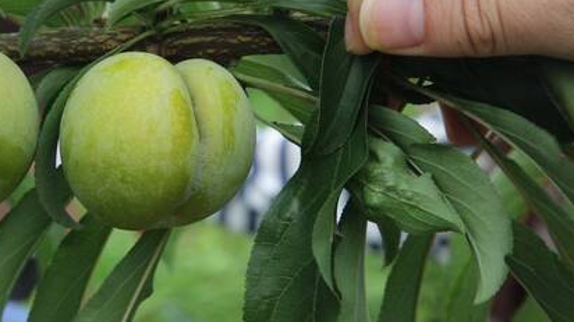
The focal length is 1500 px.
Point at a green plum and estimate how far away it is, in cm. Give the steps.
Position in the image: (156, 140)
Edge pixels: (61, 149), (254, 130)
Span in the image = √((254 − 61)² + (149 − 130)²) = 194 px
Real span ≈ 5.0 cm
Depth = focal length × real span / span in the image = 1500 × 5.0 / 194 = 38.7 cm
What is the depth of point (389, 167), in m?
0.389
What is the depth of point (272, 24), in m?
0.420
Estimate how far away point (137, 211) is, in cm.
38.5
